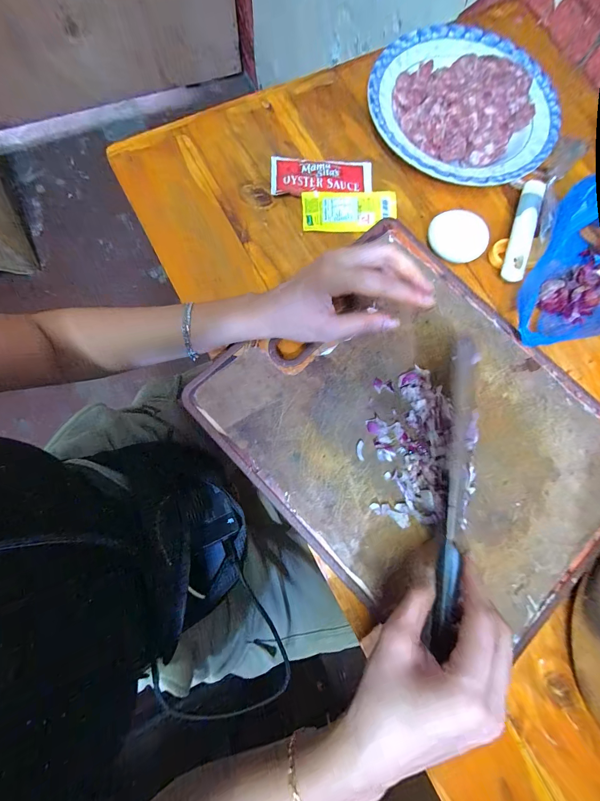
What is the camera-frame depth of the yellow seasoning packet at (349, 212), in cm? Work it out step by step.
Edges: (301, 213), (397, 212)
Real size across the view ~ 10.7 cm
Size in pixels = sqrt((397 - 301)**2 + (213 - 212)**2) = 96 px
Focal length ~ 310 px
Depth = focal length * real size / size in pixels = 310 * 10.7 / 96 = 34.6 cm
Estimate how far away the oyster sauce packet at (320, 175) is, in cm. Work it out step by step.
Edges: (270, 175), (372, 175)
Real size across the view ~ 11.6 cm
Size in pixels = 372 - 270 = 102 px
Depth = focal length * real size / size in pixels = 310 * 11.6 / 102 = 35.3 cm
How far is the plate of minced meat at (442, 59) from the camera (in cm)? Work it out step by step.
Edges: (368, 104), (560, 104)
Real size across the view ~ 21.7 cm
Size in pixels = 560 - 368 = 192 px
Depth = focal length * real size / size in pixels = 310 * 21.7 / 192 = 35.0 cm
